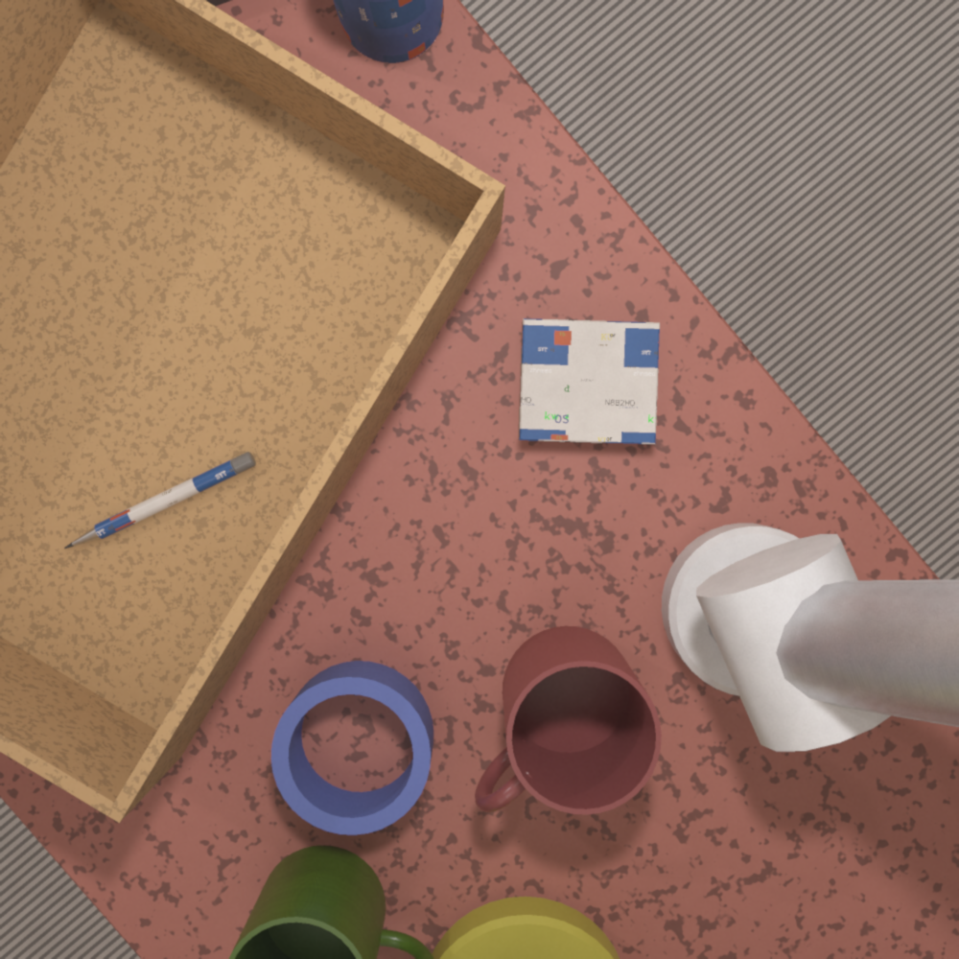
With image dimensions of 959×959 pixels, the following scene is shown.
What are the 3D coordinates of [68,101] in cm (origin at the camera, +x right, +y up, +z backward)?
(-26.1, 24.0, -68.1)

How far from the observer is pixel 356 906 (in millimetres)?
638

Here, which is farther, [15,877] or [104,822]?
[15,877]

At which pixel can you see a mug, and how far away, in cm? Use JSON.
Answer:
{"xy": [573, 726], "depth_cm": 69.5}

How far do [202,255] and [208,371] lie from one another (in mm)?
74

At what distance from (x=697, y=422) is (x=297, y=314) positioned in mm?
266

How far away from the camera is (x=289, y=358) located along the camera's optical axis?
0.687 meters

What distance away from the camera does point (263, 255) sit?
2.246 ft

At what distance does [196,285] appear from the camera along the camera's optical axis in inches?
26.99

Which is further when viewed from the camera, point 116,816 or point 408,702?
point 408,702

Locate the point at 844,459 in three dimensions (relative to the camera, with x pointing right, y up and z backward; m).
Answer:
(0.459, 0.025, -1.350)

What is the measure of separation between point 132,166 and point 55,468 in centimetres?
19.9

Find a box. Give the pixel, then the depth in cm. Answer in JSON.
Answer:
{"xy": [589, 381], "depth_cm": 66.5}

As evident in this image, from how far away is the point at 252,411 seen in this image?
68.9 centimetres

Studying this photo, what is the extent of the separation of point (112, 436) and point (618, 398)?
0.323 metres

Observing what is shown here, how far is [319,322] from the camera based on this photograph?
2.252 ft

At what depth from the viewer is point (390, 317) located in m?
0.686

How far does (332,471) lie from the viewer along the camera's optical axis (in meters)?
0.573

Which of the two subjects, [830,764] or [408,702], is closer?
[408,702]
